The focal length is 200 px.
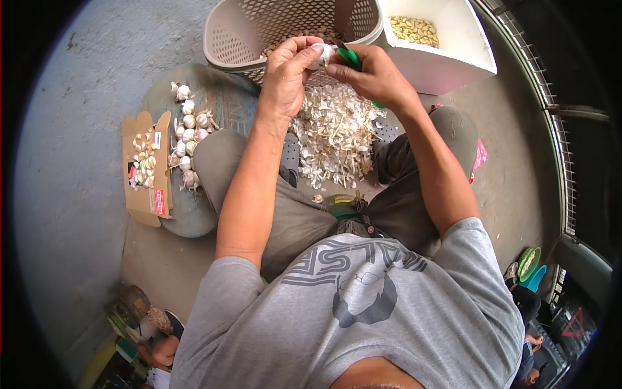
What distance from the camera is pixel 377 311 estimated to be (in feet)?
0.688

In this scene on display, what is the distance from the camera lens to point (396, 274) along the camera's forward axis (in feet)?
0.836

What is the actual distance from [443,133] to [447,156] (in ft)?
0.298

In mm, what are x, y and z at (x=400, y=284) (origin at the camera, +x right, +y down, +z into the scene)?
(111, 109, 238)

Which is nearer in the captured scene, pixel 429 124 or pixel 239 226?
pixel 429 124

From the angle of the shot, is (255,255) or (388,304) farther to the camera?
(255,255)

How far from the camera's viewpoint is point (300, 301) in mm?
235

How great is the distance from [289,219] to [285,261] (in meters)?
0.090

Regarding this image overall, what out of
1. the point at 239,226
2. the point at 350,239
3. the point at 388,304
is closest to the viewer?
the point at 388,304

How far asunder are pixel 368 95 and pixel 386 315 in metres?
0.283

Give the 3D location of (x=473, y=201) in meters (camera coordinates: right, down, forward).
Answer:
(0.261, -0.005, 0.258)

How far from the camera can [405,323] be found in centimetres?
17.6

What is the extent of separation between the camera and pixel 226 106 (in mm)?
481

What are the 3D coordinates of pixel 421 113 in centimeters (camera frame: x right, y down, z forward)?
(14.1, -12.4, 22.5)

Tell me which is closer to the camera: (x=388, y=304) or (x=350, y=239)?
(x=388, y=304)

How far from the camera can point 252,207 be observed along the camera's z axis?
0.293 m

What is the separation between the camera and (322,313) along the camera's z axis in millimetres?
215

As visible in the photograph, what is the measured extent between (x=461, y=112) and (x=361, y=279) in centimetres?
36.0

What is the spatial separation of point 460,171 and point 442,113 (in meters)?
0.133

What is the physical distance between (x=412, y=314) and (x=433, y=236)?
225mm

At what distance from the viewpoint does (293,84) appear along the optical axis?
0.220 m

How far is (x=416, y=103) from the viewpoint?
0.727 feet

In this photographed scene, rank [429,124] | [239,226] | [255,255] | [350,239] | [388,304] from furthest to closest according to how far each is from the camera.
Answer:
[350,239] → [255,255] → [239,226] → [429,124] → [388,304]
